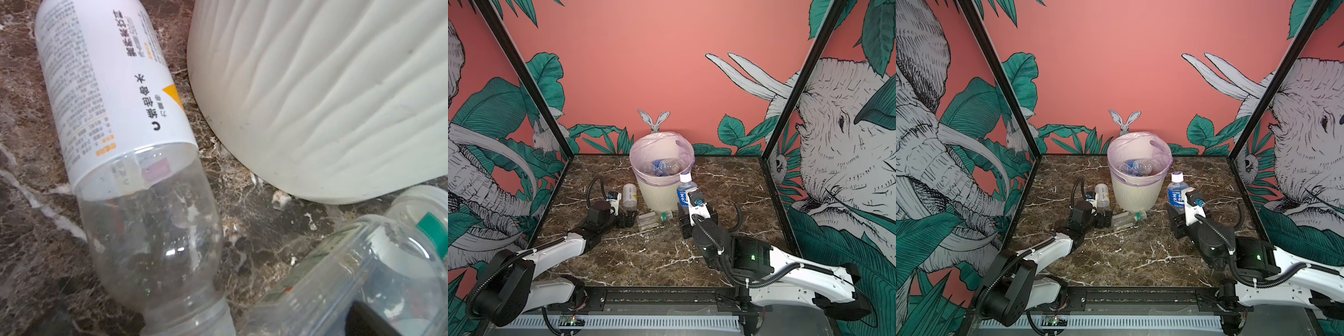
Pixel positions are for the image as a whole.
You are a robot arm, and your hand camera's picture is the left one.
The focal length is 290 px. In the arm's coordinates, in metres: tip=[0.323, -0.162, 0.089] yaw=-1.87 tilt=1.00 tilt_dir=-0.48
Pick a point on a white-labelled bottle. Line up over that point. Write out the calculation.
White-labelled bottle: at (114, 80)
Spot straight below the gripper: (182, 321)
Offset right in the image ≈ -0.039 m
Offset up in the image ≈ 0.090 m
Image right, in the arm's axes = (cos(yaw), sin(yaw)) = (cos(-1.87), sin(-1.87)) = (-0.295, -0.956)
Image up, in the arm's axes = (-sin(yaw), cos(yaw)) = (0.956, -0.295)
Move = offset right × image right + offset up × image up = -0.039 × (-0.295, -0.956) + 0.090 × (0.956, -0.295) = (0.098, 0.011) m
New position = tip + move = (0.323, -0.162) + (0.098, 0.011) = (0.421, -0.151) m
Length of the move = √(0.098² + 0.011²) = 0.099 m
Already lined up (within 0.02 m)? 0.099 ≥ 0.02, so no
